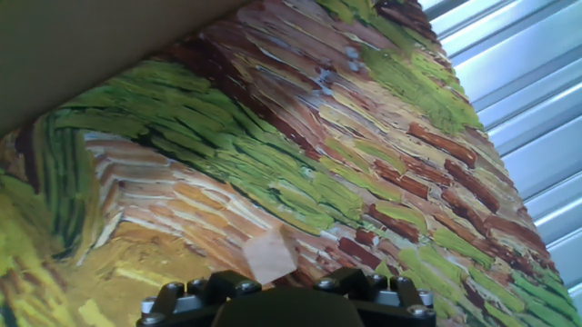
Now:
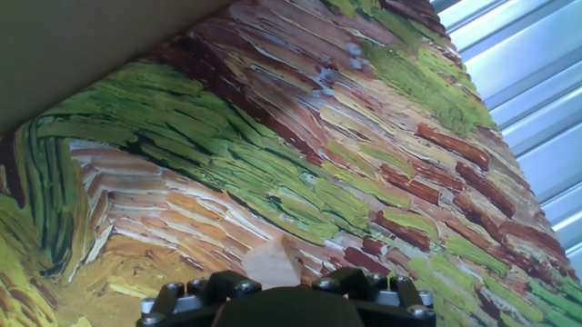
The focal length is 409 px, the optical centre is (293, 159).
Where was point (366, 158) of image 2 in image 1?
[360, 154]
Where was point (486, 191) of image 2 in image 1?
[472, 187]
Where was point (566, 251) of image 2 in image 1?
[548, 245]
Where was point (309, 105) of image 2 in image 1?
[309, 104]
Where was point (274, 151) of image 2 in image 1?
[275, 146]
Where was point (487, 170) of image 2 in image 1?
[474, 167]
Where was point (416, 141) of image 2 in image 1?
[408, 139]
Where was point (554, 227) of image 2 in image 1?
[535, 222]
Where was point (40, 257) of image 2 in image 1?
[52, 241]
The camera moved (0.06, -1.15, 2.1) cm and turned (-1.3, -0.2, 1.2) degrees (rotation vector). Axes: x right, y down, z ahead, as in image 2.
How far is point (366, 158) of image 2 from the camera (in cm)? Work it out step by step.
In image 1: (360, 154)
Lens distortion: small
Corrected for the turn = (360, 154) rotated by (1.3, 0.2, -1.2) degrees = (361, 143)
Shift in y = 143 - 158 = -15 px
Pixels from centre = 143 - 159 = -16 px
Depth = (focal length × move down - pixels from centre × move ahead) / shift = (409 × (-1.15) - (-16) × 2.1) / (-15) = (-470.35 - (-33.6)) / (-15) = -436.75 / (-15) = 29.1 cm
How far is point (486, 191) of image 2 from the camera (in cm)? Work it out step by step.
In image 1: (472, 187)
Lens distortion: small
Corrected for the turn = (472, 187) rotated by (1.3, 0.2, -1.2) degrees = (474, 174)
Shift in y = 174 - 191 = -17 px
Pixels from centre = 174 - 159 = 15 px
Depth = (focal length × move down - pixels from centre × move ahead) / shift = (409 × (-1.15) - 15 × 2.1) / (-17) = (-470.35 - 31.5) / (-17) = -501.85 / (-17) = 29.5 cm
